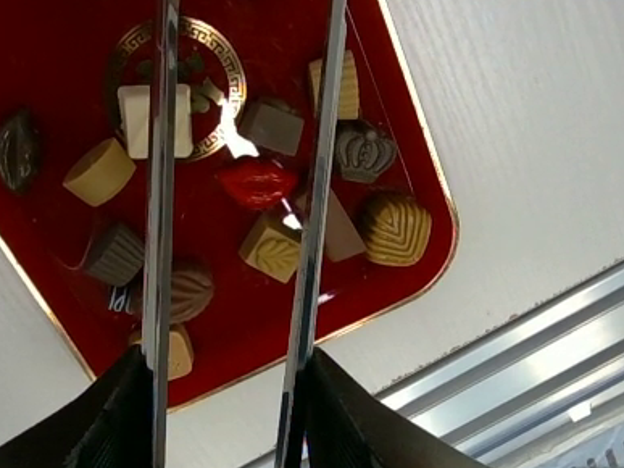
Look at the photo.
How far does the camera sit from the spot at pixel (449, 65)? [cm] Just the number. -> 27.0
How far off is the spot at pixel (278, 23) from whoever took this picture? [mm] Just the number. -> 246
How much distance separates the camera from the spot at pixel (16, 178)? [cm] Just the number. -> 23.1
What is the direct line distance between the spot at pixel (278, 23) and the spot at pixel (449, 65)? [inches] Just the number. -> 2.9
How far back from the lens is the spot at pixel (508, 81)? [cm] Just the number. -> 27.8
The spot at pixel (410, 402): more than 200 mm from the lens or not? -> yes
